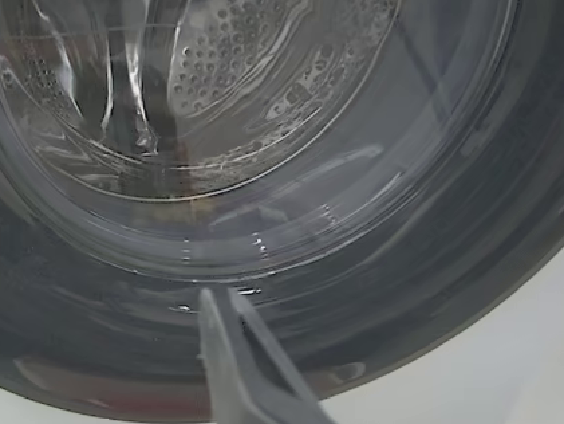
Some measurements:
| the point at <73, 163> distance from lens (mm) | 357 |
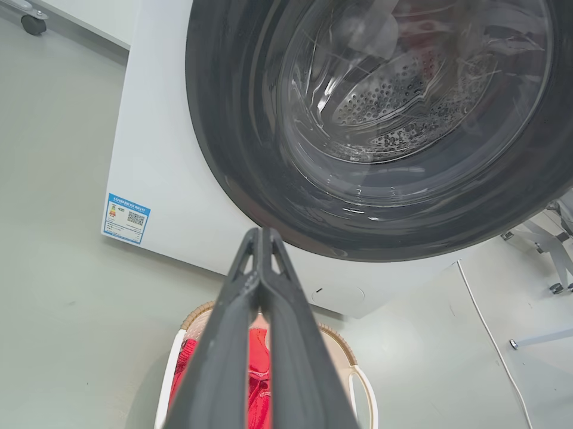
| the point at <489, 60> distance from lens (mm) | 335 |
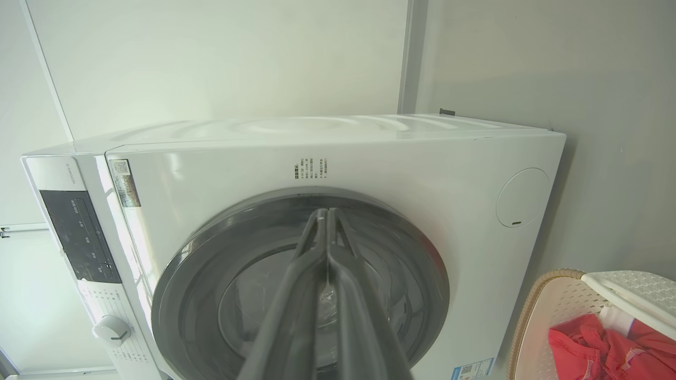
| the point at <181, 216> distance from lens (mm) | 310 |
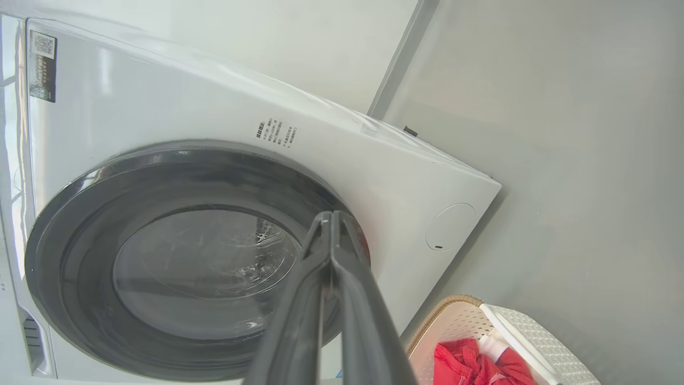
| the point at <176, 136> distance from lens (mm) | 271 |
